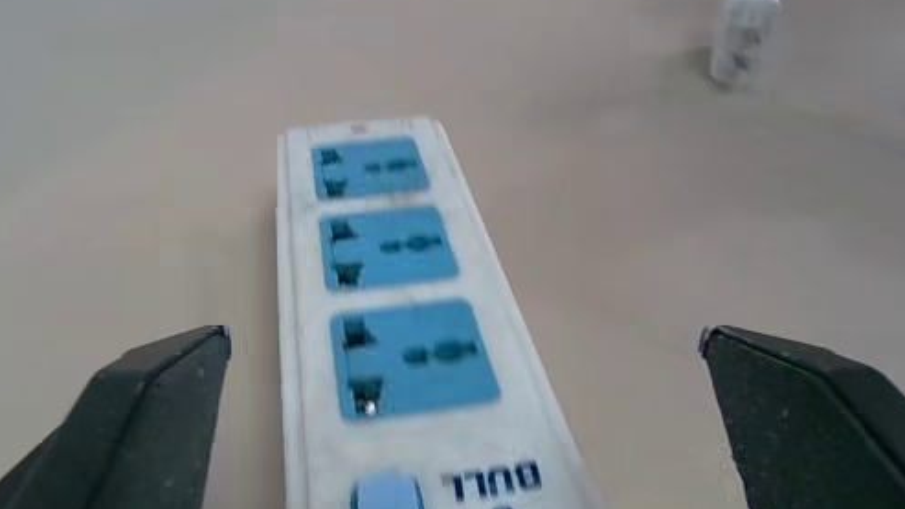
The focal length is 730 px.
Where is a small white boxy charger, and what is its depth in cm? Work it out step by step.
Position in the image: (751, 6)
Edge pixels: (718, 22), (776, 34)
Size in the image = √((776 − 718)² + (34 − 22)²) = 59 px
Physical size ≈ 2.4 cm
Distance = focal length × physical size / size in the image = 730 × 2.4 / 59 = 29.7 cm
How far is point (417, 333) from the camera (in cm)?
15.7
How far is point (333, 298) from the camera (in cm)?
16.7
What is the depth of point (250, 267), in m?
0.23
